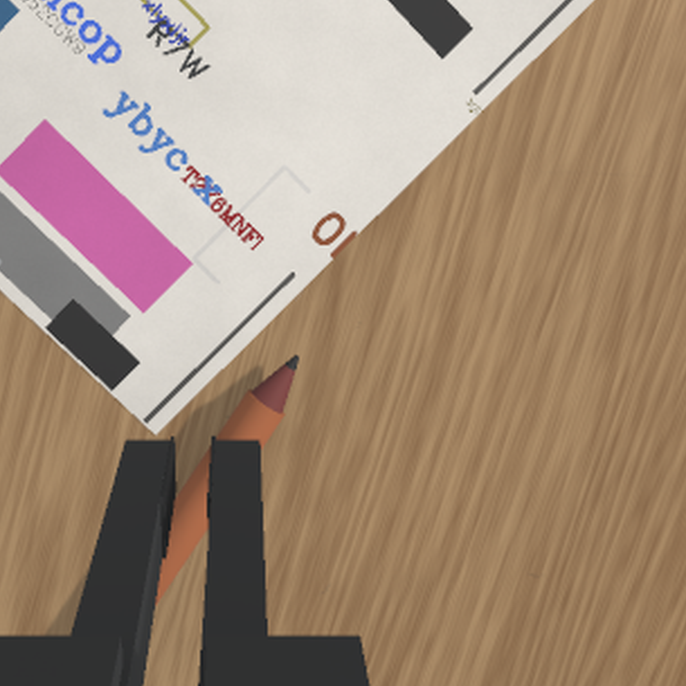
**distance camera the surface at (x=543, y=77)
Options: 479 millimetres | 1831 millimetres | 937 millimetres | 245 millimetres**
245 millimetres

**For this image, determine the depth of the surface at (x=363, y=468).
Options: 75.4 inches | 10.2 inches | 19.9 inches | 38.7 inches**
10.2 inches

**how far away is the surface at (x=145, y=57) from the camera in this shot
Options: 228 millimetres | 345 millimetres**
228 millimetres

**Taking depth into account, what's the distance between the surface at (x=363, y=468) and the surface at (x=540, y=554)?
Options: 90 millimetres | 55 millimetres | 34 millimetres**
55 millimetres

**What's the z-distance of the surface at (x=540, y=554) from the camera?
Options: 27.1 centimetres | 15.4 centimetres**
27.1 centimetres

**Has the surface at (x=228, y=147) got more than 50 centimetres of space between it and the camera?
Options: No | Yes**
No

